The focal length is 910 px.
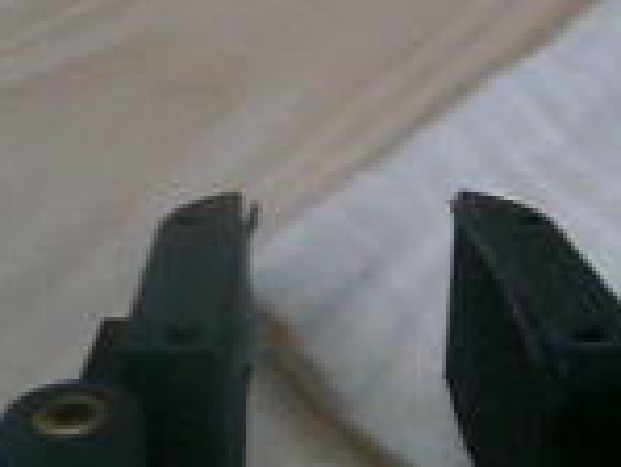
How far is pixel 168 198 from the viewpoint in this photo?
0.139 metres

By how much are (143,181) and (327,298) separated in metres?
0.034

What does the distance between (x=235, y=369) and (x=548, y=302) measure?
0.028 metres

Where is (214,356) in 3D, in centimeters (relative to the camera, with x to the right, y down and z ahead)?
(-0.8, 1.0, 7.5)

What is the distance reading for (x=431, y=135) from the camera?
6.11 inches

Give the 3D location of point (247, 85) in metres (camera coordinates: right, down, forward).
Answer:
(-0.011, -0.025, 0.153)

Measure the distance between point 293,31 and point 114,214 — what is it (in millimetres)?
50

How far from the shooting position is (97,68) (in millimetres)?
149

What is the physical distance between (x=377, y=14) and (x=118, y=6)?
0.155ft

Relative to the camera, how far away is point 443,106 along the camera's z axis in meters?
0.159

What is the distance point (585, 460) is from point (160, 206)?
0.274 feet

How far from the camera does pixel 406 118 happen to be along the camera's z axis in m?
0.156

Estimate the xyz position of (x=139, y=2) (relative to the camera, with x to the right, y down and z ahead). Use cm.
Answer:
(-3.0, -4.1, 15.8)

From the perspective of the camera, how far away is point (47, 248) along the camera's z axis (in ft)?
0.428

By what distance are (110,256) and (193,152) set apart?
0.076 ft

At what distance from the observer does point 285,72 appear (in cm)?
15.6

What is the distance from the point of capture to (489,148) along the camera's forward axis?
15.6cm

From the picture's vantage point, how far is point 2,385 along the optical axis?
0.119 meters
